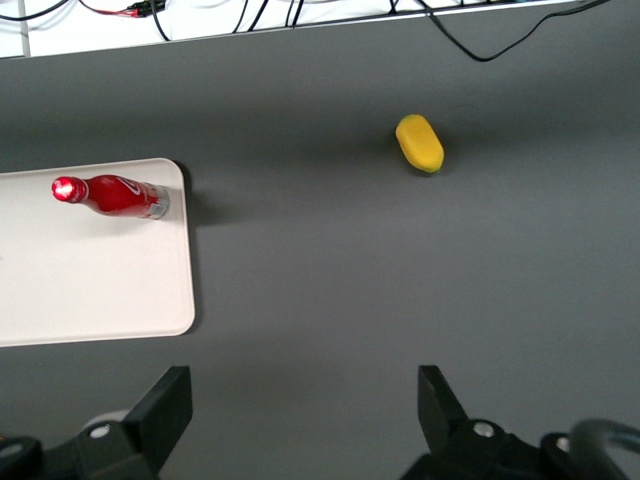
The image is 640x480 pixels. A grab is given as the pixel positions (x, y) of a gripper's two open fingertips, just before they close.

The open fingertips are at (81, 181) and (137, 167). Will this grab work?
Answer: No

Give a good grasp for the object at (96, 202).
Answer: [[62, 203], [97, 173]]

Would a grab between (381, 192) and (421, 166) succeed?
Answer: No

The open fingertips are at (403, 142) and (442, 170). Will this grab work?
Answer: No

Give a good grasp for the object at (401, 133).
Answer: [[388, 156], [443, 131]]

